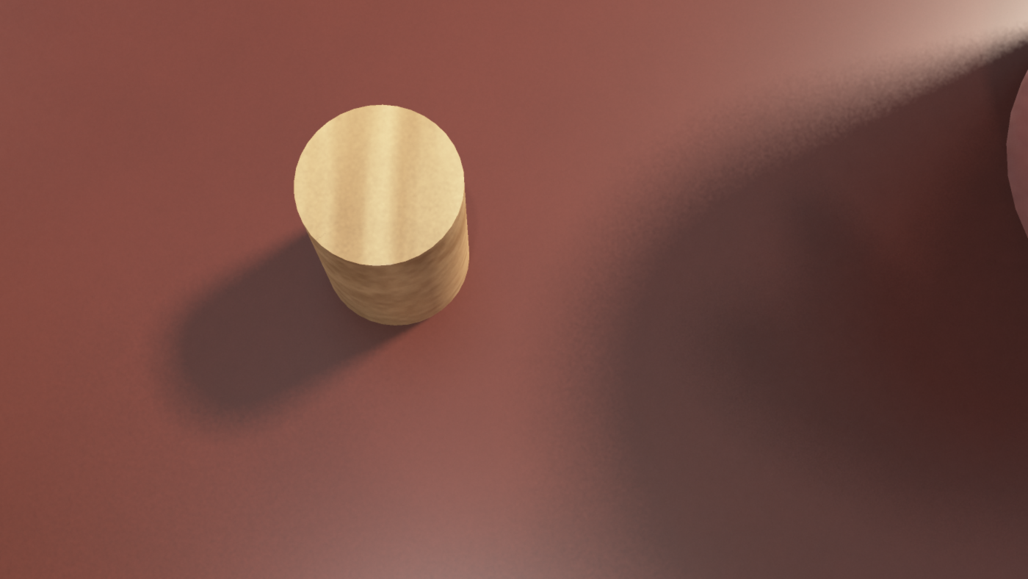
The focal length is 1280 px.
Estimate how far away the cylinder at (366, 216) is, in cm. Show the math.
Physical span ≈ 2.5 cm
Edges: (303, 221), (465, 209)
Span in the image = √((465 − 303)² + (221 − 209)²) = 162 px
Distance = focal length × physical span / span in the image = 1280 × 2.5 / 162 = 19.8 cm
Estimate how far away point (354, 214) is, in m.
0.200
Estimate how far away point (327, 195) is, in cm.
20.0
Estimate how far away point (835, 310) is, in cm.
23.8
